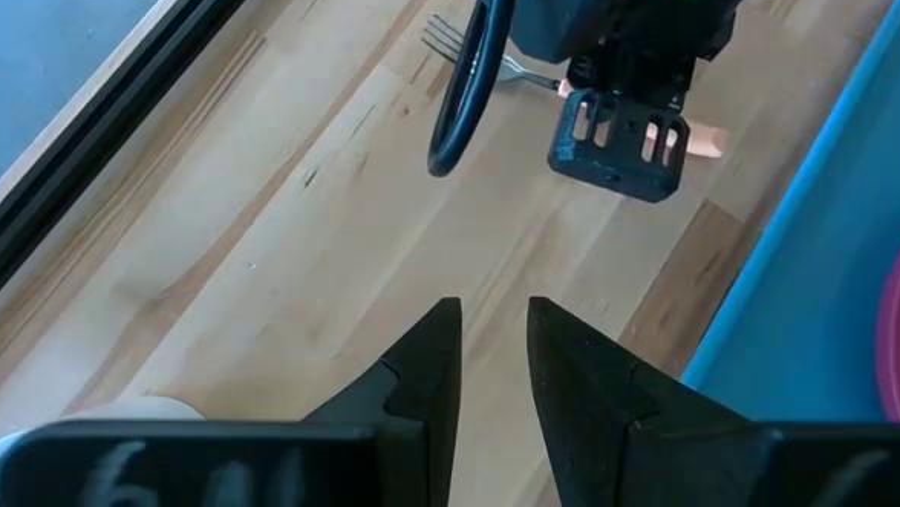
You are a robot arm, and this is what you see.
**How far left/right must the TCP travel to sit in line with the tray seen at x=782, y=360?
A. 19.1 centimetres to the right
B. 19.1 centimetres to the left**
A

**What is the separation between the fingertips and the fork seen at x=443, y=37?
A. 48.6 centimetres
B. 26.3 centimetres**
B

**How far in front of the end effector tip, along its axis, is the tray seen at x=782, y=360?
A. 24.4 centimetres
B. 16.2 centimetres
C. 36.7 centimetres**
B

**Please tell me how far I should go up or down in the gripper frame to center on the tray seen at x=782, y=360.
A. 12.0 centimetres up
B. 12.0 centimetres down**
B

